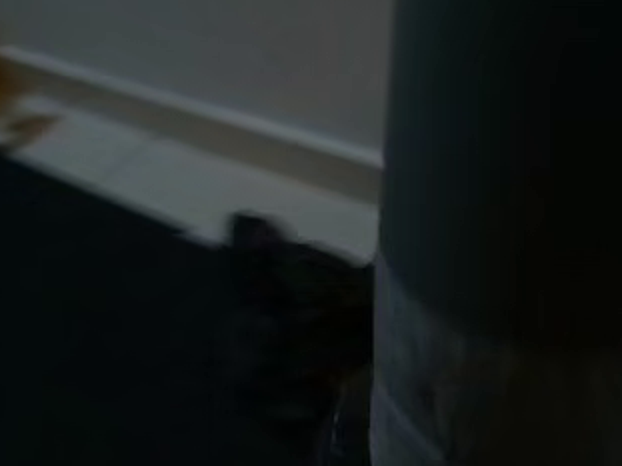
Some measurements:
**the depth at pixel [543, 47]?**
Approximately 0.044 meters

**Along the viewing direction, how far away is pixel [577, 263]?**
Approximately 0.048 meters

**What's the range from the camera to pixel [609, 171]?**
Approximately 0.046 meters

